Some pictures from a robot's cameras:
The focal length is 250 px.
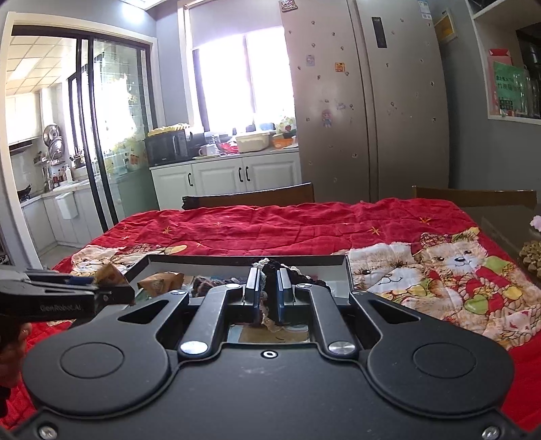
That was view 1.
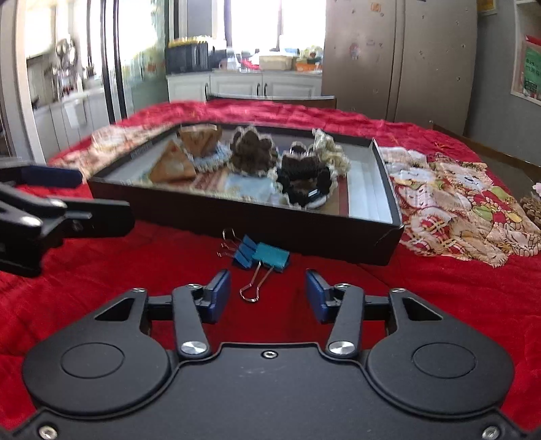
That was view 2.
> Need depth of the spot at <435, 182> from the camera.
Along the camera's viewing axis, the spot at <435, 182> is 0.31m out.
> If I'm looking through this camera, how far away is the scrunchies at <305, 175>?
In this image, the depth of the scrunchies at <305, 175> is roughly 0.27m.
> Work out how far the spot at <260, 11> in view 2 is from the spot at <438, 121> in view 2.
The distance of the spot at <260, 11> in view 2 from the spot at <438, 121> in view 2 is about 1.79m.
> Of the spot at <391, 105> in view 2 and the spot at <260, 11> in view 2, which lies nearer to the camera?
In the comparison between the spot at <391, 105> in view 2 and the spot at <260, 11> in view 2, the closer to the camera is the spot at <391, 105> in view 2.
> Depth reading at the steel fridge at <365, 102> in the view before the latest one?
The distance between the lens and the steel fridge at <365, 102> in the view before the latest one is 1.20m.
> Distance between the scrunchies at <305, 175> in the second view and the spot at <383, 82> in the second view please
The Euclidean distance from the scrunchies at <305, 175> in the second view to the spot at <383, 82> in the second view measures 1.27m.
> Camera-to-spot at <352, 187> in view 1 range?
The camera depth at the spot at <352, 187> in view 1 is 1.38m.
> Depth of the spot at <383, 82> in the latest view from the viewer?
Measured from the camera, the spot at <383, 82> in the latest view is 1.16m away.
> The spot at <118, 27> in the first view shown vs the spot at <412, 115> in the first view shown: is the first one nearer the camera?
Nope.
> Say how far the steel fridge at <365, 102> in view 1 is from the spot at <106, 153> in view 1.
The steel fridge at <365, 102> in view 1 and the spot at <106, 153> in view 1 are 1.94m apart.
